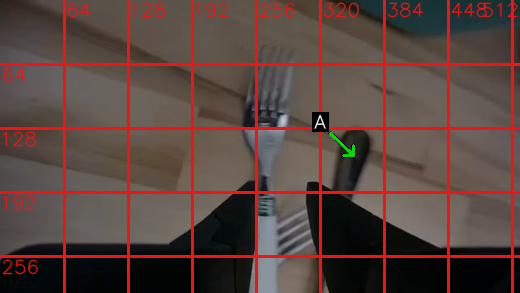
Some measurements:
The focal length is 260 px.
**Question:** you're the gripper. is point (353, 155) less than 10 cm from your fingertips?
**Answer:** Yes.

